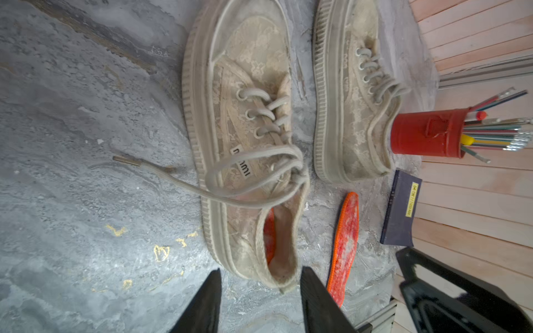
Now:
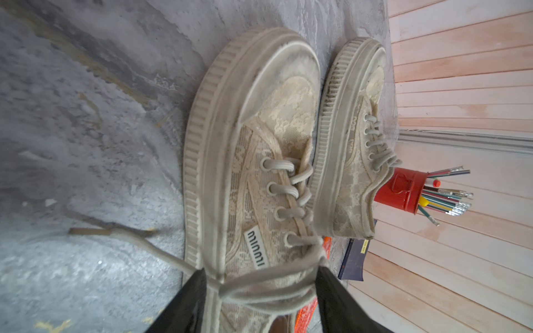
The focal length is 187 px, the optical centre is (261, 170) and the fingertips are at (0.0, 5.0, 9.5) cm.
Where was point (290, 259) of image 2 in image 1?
[269, 164]
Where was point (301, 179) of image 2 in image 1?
[277, 105]
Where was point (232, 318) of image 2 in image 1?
[235, 224]
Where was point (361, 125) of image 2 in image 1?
[354, 61]
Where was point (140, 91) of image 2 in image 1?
[143, 60]
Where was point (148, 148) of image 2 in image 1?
[156, 103]
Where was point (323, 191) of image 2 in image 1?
[329, 138]
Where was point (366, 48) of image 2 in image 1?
out of view
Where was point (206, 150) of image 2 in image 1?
[194, 92]
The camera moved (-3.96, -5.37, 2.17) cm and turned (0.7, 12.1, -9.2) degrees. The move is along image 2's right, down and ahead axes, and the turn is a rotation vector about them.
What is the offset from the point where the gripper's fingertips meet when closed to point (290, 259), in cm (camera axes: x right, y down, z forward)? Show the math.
Same point in image 1: (269, 164)
Lens distortion: small
Without the rotation = (269, 164) rotated by (-0.7, -12.1, 9.2) degrees = (230, 164)
Shift in y = 164 - 259 = -95 px
Pixels from centre = 164 - 170 = -6 px
Depth = (focal length * move down - pixels from centre * move ahead) / shift = (187 * (-5.37) - (-6) * 2.17) / (-95) = (-1004.19 - (-13.02)) / (-95) = -991.17 / (-95) = 10.4 cm
Right of the camera ~ 1.6 cm
Down from the camera ~ 4.7 cm
Offset = (right, down, depth) - fingertips = (1.6, 4.7, 10.4) - (0.0, 5.0, 9.5) = (1.6, -0.3, 0.9) cm
Would closing now pinch that exact spot? maybe
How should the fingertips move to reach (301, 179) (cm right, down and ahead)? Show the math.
Same point in image 1: (277, 105)
Lens distortion: small
Without the rotation = (277, 105) rotated by (-0.7, -12.1, 9.2) degrees = (248, 108)
Shift in y = 108 - 179 = -71 px
Pixels from centre = 108 - 170 = -62 px
Depth = (focal length * move down - pixels from centre * move ahead) / shift = (187 * (-5.37) - (-62) * 2.17) / (-71) = (-1004.19 - (-134.54)) / (-71) = -869.65 / (-71) = 12.2 cm
Right of the camera = (x - centre x) * depth / focal length = (301 - 261) * 12.2 / 187 = 2.6 cm
Down from the camera = (y - centre y) * depth / focal length = (179 - 170) * 12.2 / 187 = 0.6 cm
Offset = (right, down, depth) - fingertips = (2.6, 0.6, 12.2) - (0.0, 5.0, 9.5) = (2.6, -4.4, 2.7) cm
Would closing now pinch that exact spot? no
